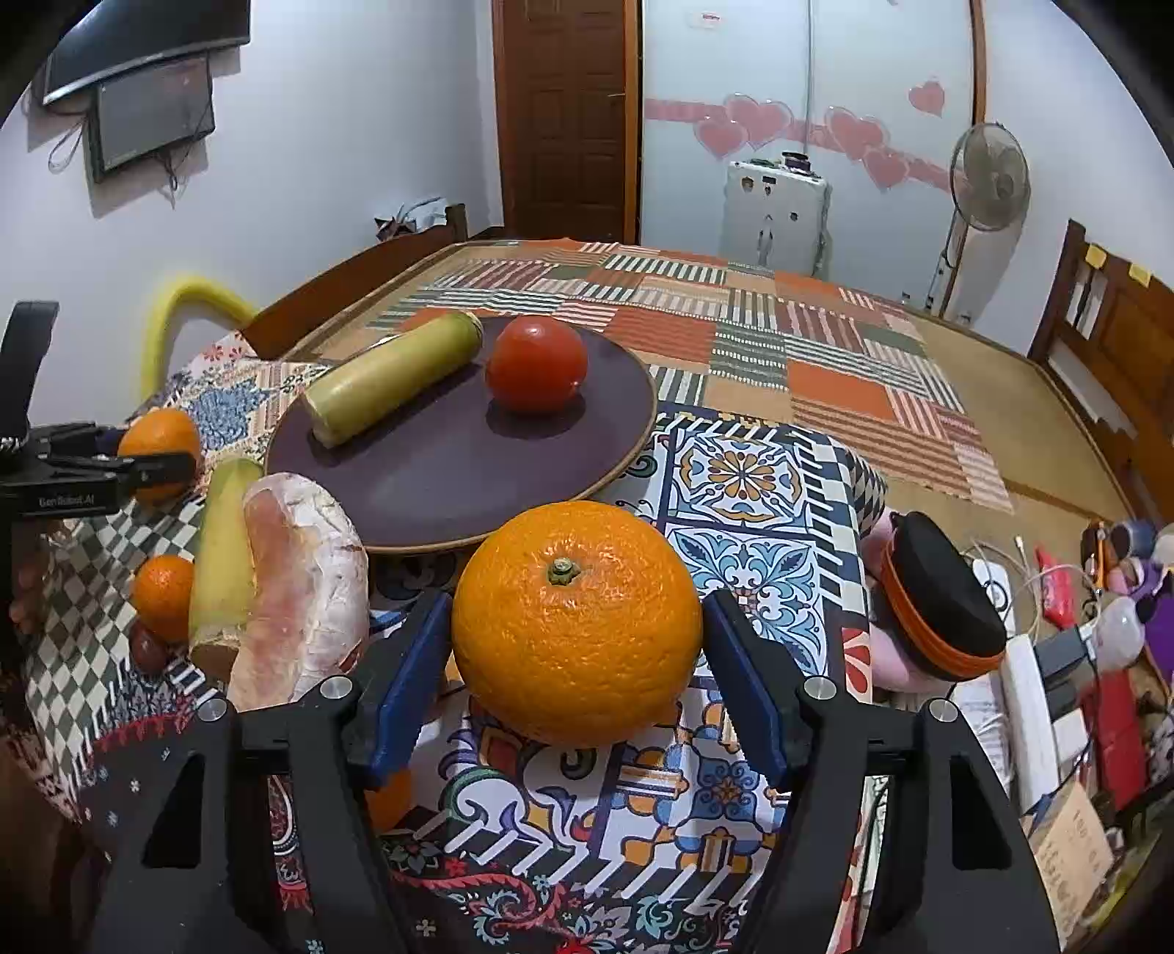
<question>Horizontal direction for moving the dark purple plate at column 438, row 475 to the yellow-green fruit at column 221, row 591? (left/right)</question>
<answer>left</answer>
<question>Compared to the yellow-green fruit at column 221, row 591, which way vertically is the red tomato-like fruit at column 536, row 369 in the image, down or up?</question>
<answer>up</answer>
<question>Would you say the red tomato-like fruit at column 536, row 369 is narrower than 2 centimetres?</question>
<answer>no</answer>
